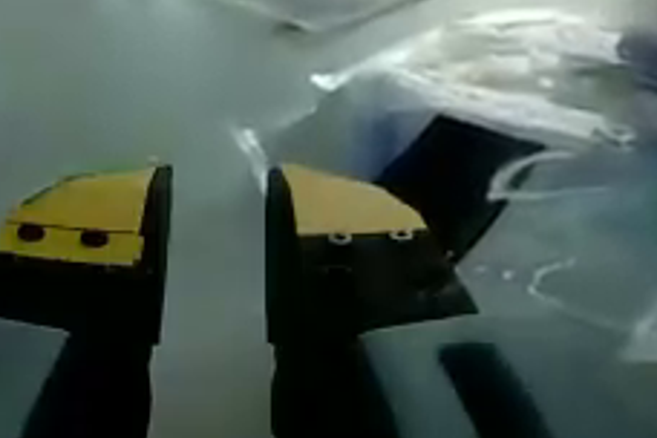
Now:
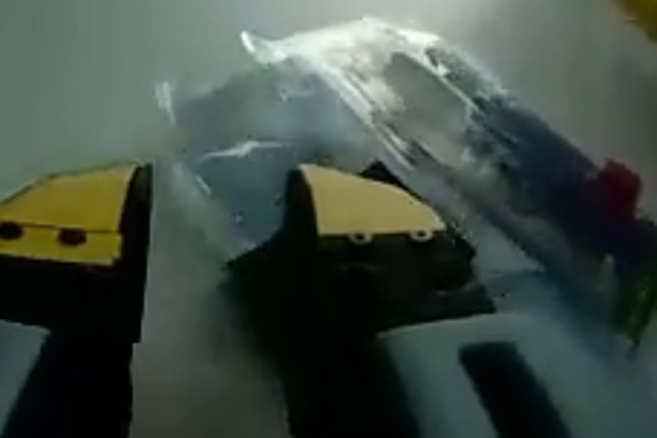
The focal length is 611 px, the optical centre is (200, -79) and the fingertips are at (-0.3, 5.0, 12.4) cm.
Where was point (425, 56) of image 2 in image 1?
[492, 29]
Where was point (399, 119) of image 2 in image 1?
[473, 83]
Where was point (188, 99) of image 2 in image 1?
[270, 135]
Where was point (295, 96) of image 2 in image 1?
[364, 102]
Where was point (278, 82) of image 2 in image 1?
[347, 98]
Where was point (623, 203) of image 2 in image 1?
out of view
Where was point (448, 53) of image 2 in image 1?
[516, 18]
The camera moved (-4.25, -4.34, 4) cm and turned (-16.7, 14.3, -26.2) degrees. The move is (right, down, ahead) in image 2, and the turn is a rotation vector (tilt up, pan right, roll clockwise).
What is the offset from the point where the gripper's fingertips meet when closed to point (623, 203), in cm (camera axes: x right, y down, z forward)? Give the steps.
Same point in image 1: out of view, so can't triangulate
Estimated depth ≈ 17.1 cm
Right of the camera ≈ 16.0 cm
Down from the camera ≈ 10.6 cm
Offset = (right, down, depth) - fingertips = (16.0, 10.6, 17.1) - (-0.3, 5.0, 12.4) = (16.3, 5.6, 4.7) cm
Between the fingers? no
